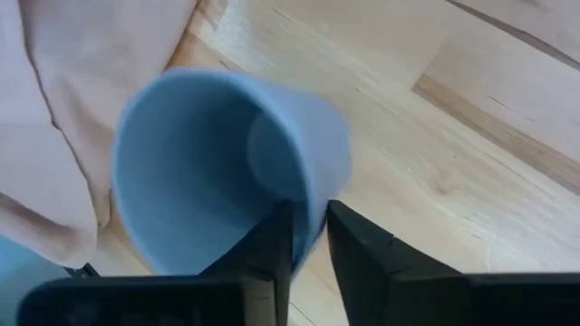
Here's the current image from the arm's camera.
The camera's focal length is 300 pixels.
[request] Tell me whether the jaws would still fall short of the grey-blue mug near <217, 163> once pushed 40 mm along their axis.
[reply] Yes
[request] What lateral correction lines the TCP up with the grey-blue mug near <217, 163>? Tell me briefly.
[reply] Maybe 49 mm to the left.
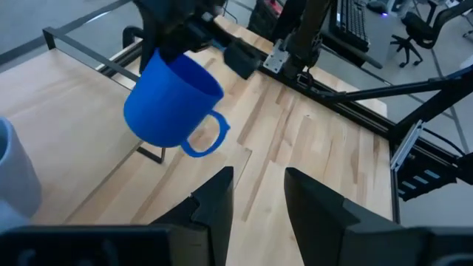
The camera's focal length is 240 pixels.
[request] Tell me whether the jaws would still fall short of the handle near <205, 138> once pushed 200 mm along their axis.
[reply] Yes
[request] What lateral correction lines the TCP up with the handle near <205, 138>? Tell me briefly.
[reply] Maybe 85 mm to the left.
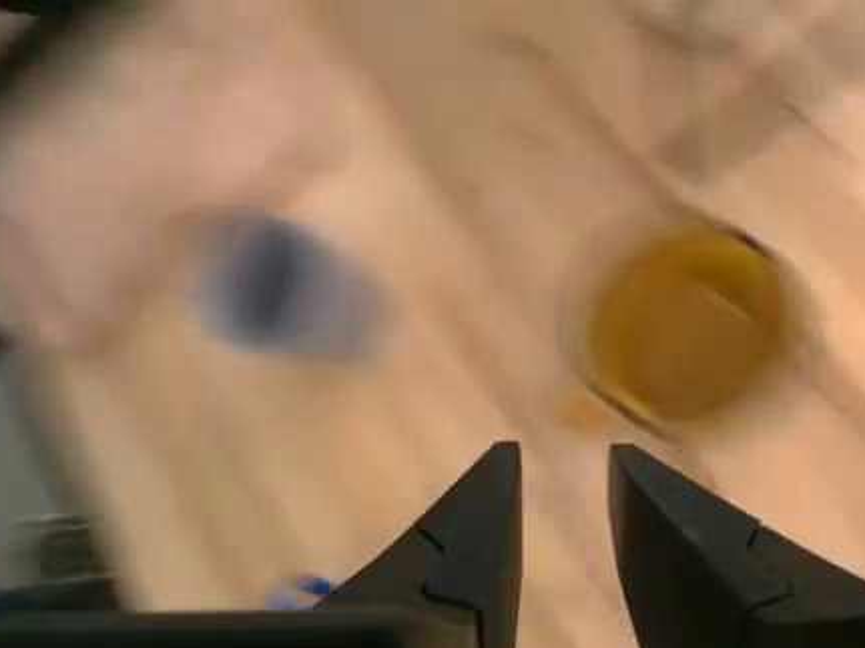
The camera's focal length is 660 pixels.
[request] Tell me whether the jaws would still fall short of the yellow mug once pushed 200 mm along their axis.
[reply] Yes
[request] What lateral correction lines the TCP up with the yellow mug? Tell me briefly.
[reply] Maybe 93 mm to the right.
